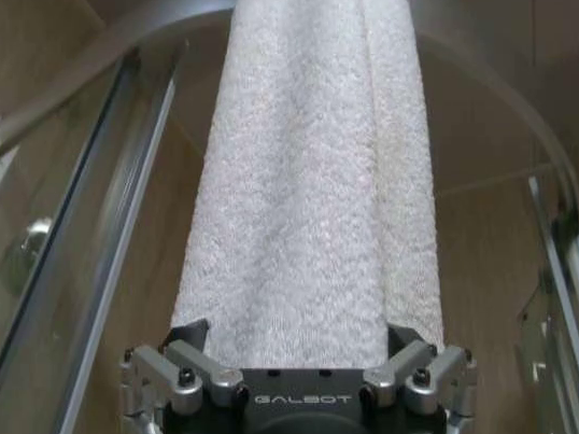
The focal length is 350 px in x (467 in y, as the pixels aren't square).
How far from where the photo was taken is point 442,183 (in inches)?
41.50

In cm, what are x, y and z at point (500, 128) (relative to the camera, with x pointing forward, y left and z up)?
(91.1, -53.7, 16.9)

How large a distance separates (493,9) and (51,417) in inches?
34.37

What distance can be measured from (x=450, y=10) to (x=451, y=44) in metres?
0.03

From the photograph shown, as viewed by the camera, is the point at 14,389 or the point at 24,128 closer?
the point at 14,389

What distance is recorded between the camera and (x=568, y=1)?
706 millimetres

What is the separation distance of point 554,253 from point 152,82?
557 mm

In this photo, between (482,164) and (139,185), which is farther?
(482,164)

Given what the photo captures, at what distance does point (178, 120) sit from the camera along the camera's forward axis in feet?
3.28

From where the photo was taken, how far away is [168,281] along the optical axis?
92.5cm

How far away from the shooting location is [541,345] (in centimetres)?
75.5

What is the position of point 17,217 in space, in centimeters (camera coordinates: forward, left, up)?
(60.3, 48.5, 0.0)

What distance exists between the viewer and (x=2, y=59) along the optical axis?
652mm

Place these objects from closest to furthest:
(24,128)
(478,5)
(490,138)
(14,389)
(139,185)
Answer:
(14,389) < (139,185) < (24,128) < (478,5) < (490,138)

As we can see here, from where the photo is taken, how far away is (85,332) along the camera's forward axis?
29.9cm

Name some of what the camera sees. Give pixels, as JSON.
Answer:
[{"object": "hanging white towel", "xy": [318, 154]}]

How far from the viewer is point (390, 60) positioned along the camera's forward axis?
0.27 metres

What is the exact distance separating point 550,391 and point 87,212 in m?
0.87
